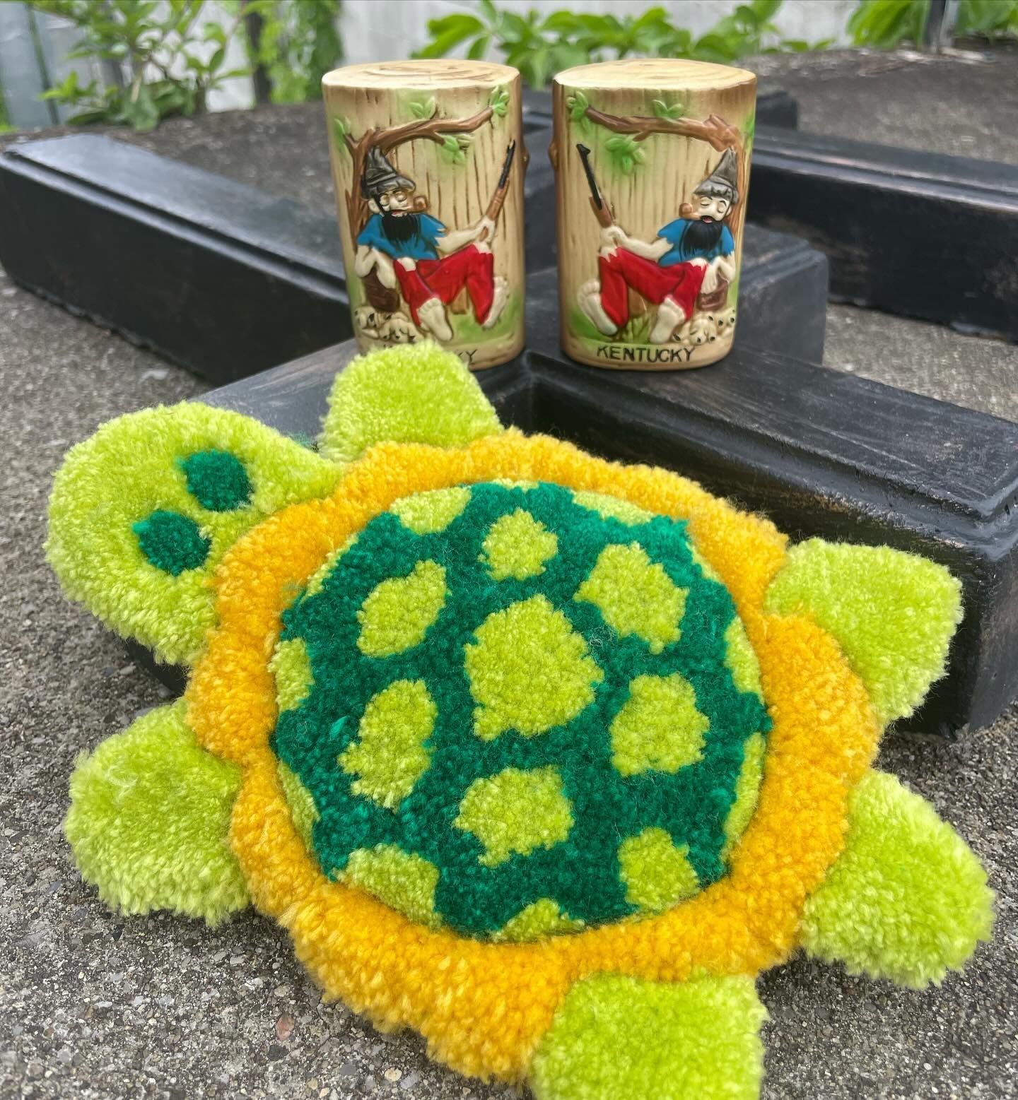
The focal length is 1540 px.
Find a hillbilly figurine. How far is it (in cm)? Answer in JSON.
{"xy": [645, 243], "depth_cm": 69.4}
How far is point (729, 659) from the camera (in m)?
0.586
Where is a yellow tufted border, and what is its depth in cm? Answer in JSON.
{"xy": [534, 976], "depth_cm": 52.9}
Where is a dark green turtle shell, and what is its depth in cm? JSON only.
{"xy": [519, 712], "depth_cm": 56.8}
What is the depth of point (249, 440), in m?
0.626
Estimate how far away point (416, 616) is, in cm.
58.6
